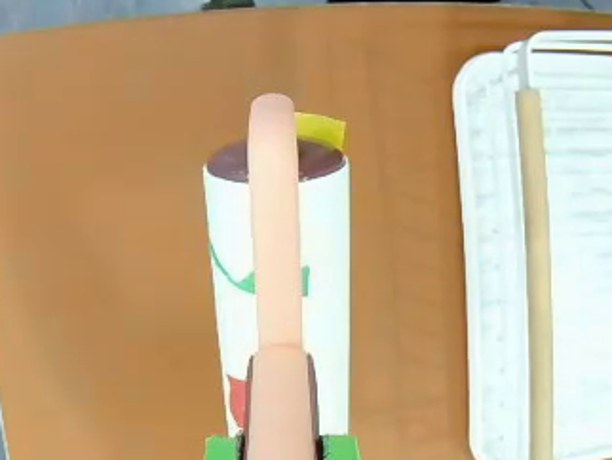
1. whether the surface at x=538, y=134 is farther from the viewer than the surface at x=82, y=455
Nope.
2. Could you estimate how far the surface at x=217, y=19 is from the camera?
Roughly 0.474 meters.
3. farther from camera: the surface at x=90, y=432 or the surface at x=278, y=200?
The surface at x=90, y=432.
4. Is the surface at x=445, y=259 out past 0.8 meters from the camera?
Nope.
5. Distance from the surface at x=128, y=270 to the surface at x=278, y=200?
Roughly 0.344 meters.
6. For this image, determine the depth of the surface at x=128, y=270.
Roughly 0.470 meters.
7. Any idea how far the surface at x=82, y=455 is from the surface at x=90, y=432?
Roughly 0.019 meters.
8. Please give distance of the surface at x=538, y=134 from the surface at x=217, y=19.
Roughly 0.240 meters.
